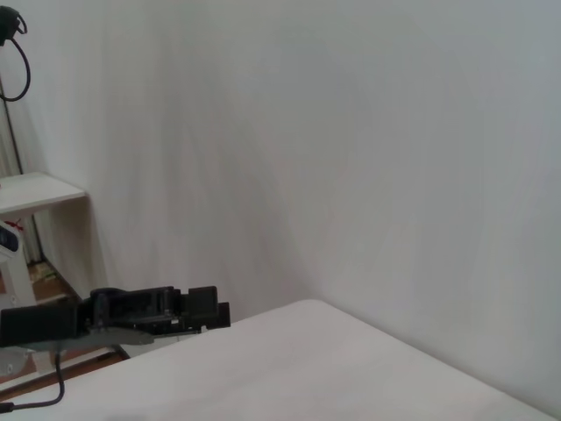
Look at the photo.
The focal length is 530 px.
Let me know the depth of the spot at column 387, row 353. Answer in cm.
Answer: 61.4 cm.
What is the depth value of the spot at column 96, row 206 in cm?
Answer: 150.8 cm.
Which is at less depth: the spot at column 445, row 178 or the spot at column 258, row 41?
Answer: The spot at column 445, row 178.
Which is closest to the camera between the spot at column 500, row 29 and the spot at column 9, row 181?
Answer: The spot at column 500, row 29.
Please report the distance between the lens and the spot at column 330, row 287. Answer in cm.
Answer: 73.9 cm.
